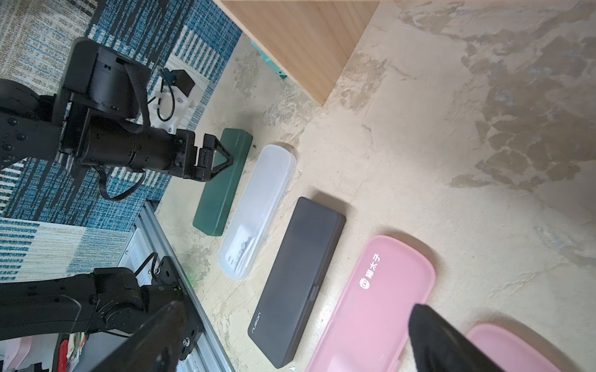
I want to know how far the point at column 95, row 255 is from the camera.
65.0 cm

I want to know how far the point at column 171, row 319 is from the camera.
8.7 cm

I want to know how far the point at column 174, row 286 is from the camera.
47.5 cm

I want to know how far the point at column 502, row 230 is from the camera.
22.6 cm

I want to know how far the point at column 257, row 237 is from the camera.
38.3 cm

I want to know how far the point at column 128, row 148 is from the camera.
28.4 cm

